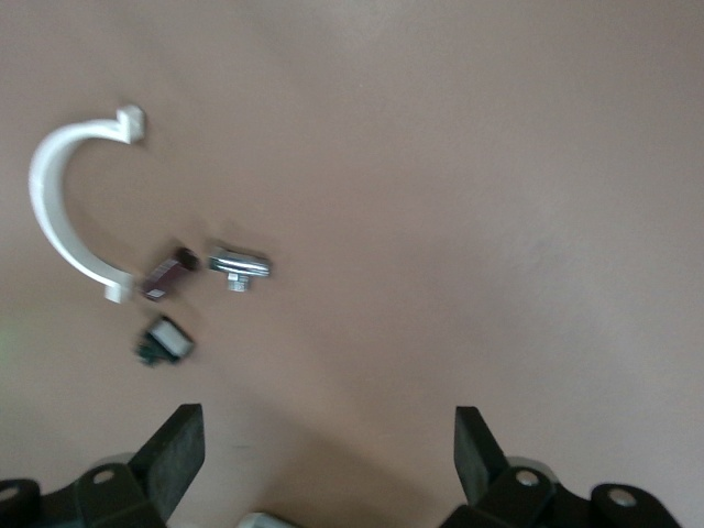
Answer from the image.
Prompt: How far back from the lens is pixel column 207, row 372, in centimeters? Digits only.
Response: 50.0

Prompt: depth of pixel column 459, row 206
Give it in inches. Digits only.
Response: 15.3

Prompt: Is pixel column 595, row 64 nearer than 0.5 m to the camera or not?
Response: yes

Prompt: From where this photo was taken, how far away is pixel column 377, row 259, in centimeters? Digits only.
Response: 41.9

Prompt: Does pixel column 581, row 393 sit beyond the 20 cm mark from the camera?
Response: yes

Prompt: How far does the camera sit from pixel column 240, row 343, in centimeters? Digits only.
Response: 47.8

